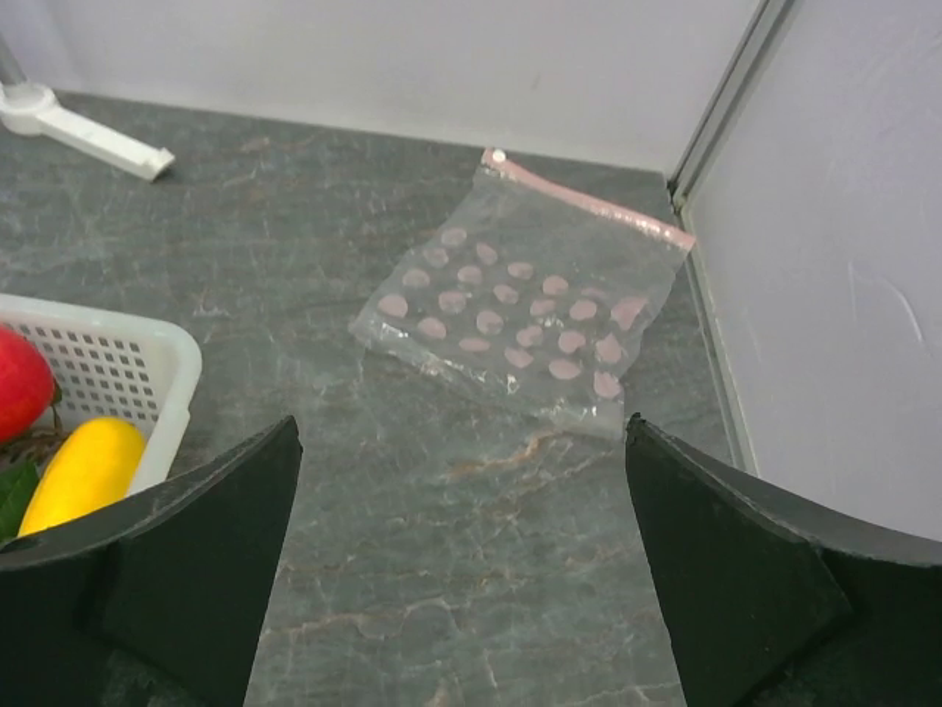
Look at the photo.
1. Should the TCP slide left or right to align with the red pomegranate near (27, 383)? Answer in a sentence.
In this image, the red pomegranate near (27, 383) sits on the gripper's left.
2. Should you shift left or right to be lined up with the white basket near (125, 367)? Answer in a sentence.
To grasp the white basket near (125, 367), the jaws have to slide left.
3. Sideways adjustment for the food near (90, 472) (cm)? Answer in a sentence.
Seen from the wrist camera, the food near (90, 472) is offset from the fingertips by 23.1 cm left.
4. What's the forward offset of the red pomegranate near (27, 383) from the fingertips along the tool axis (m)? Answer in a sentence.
To be level with the red pomegranate near (27, 383), the gripper must still advance 0.138 m.
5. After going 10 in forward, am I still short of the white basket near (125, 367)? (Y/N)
N.
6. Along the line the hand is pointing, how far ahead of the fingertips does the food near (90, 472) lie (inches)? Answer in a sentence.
Looking down the gripper's axis, the fingertips are behind the food near (90, 472) by 3.7 in.
